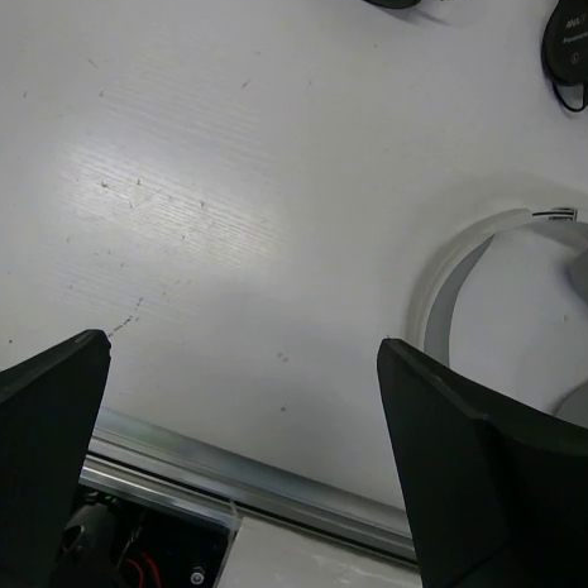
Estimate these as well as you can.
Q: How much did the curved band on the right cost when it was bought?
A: The photo can't show what it cost, so I can't tell.
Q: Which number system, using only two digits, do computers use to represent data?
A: Binary
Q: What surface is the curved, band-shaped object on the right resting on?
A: It is resting on a white tabletop with scattered dark marks.
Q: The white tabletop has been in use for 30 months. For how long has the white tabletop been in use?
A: It has been in use for 30 months.
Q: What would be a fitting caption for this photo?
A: A gripper's dark jaws hover over a scuffed white table with a pale headband at one side.
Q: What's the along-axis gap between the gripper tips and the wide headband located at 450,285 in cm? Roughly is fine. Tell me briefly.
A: Roughly 17 centimetres.
